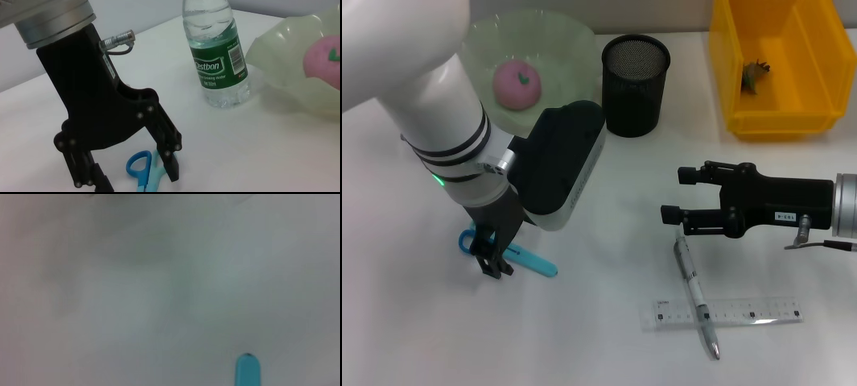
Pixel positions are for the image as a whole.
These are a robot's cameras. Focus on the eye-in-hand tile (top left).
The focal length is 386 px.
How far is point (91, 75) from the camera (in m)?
0.281
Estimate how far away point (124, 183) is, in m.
0.389
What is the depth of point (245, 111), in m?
0.446
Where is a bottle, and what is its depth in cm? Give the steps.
Pixel: (214, 40)
Opposite edges: (186, 40), (235, 25)
Apparent size = sqrt((235 - 186)^2 + (40 - 25)^2) = 51 px
True size ≈ 5.8 cm
Depth = focal length * true size / apparent size = 386 * 5.8 / 51 = 43.9 cm
